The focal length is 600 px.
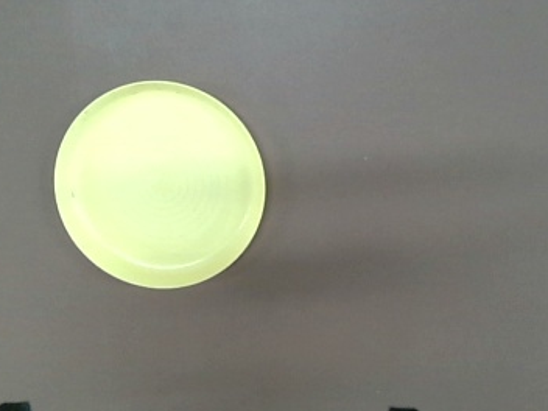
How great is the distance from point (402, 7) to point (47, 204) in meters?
0.359

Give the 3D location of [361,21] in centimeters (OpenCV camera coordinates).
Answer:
(7.4, -15.6, 51.0)

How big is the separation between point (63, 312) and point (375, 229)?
304 millimetres

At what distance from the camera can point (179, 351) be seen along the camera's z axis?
575 millimetres

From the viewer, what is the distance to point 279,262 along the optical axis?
0.556 metres

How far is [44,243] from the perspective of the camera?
554mm

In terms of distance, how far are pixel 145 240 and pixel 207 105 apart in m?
0.136

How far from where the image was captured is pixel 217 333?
0.571 meters

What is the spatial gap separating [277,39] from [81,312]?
311mm

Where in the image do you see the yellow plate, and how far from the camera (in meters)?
[162, 206], 0.540 meters

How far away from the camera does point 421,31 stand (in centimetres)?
51.2

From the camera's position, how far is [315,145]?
0.533 m

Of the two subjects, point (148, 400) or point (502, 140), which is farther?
point (148, 400)

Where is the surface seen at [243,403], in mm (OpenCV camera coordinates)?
(-30, 193, 586)

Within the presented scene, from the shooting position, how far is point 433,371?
57.7 cm

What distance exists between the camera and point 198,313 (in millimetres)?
567

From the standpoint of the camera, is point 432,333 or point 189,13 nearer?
point 189,13
